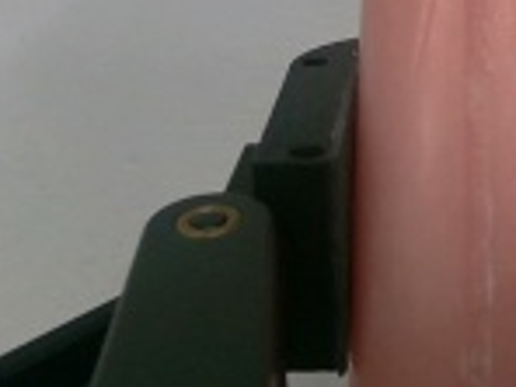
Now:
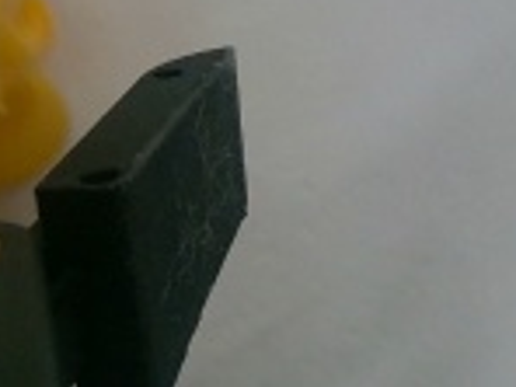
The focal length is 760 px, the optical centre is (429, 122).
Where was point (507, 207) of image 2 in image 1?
out of view
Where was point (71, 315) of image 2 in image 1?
on the gripper
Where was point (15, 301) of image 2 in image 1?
on the gripper
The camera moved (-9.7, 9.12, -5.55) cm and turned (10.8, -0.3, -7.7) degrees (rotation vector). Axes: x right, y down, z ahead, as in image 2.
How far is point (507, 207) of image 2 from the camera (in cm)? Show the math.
Same point in image 1: out of view, so can't triangulate
Depth by eye ~ 17.3 cm
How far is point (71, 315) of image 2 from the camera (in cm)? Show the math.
Same point in image 1: it moves with the camera, so can't triangulate
Depth by eye ~ 7.7 cm
